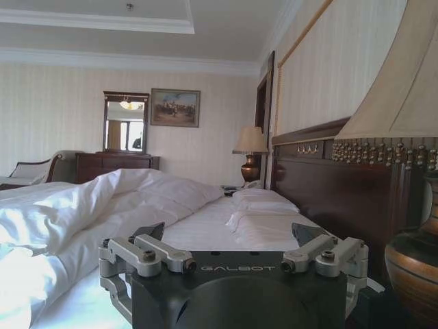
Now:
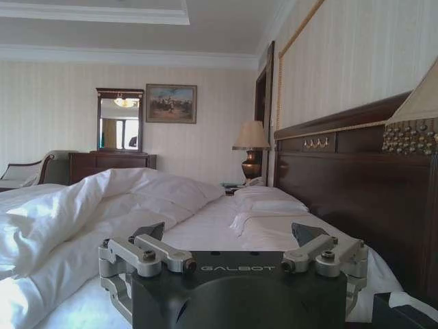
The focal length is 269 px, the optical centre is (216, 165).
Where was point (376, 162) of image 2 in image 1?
[354, 168]
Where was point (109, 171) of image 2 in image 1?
[119, 171]
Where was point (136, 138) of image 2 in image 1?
[140, 139]
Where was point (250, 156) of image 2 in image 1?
[249, 160]
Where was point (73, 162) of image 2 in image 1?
[80, 162]
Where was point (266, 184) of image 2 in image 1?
[264, 187]
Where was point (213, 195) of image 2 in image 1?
[212, 195]
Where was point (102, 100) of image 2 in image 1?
[109, 103]
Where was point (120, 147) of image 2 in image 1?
[123, 148]
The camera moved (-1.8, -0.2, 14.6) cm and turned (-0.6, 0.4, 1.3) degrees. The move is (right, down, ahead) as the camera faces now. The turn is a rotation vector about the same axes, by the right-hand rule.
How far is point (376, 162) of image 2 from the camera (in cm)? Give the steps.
Same point in image 1: (354, 168)
Lens distortion: small
Without the rotation = (354, 168) rotated by (0.6, -0.4, -1.3) degrees = (352, 162)
Parallax in x = 352 - 376 = -24 px
Pixels from centre = 352 - 216 = 136 px
Depth = (focal length * move right - pixels from centre * move ahead) / parallax = (269 * (-1.8) - 136 * 14.6) / (-24) = (-484.2 - 1985.6) / (-24) = -2469.8 / (-24) = 102.9 cm
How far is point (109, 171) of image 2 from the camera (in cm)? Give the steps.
Same point in image 1: (119, 171)
Lens distortion: small
Without the rotation = (119, 171) rotated by (0.6, -0.4, -1.3) degrees = (117, 170)
Parallax in x = 117 - 109 = 8 px, too small to triangulate
Estimated depth ≈ 114.5 cm
